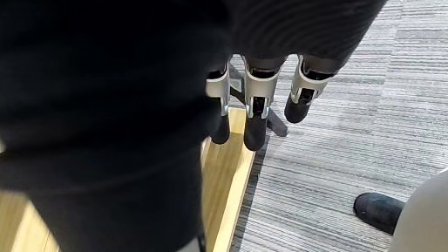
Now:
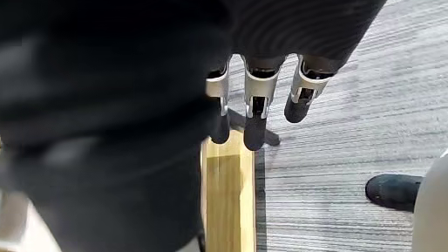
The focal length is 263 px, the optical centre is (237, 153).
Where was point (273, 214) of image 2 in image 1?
[260, 201]
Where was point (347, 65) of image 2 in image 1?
[374, 78]
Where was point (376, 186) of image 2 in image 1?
[365, 201]
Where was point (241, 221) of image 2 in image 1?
[228, 199]
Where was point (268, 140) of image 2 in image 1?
[275, 129]
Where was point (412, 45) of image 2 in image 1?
[443, 77]
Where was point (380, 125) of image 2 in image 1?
[387, 145]
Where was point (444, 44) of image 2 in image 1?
out of view
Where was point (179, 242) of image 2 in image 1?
on the gripper
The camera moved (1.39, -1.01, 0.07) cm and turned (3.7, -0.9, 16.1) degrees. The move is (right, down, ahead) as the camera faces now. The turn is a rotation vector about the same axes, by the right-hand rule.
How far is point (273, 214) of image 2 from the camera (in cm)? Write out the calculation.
Match in image 1: (260, 201)
Lens distortion: small
Without the rotation = (260, 201) rotated by (-3.7, 0.9, -16.1) degrees = (279, 210)
Disparity in x = 279 - 273 = 6 px, too small to triangulate
Estimated depth ~ 63.4 cm
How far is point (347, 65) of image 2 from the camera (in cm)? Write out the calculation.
Match in image 1: (374, 78)
Lens distortion: small
Without the rotation = (374, 78) rotated by (-3.7, 0.9, -16.1) degrees = (353, 60)
Disparity in x = 353 - 347 = 6 px, too small to triangulate
Estimated depth ~ 57.9 cm
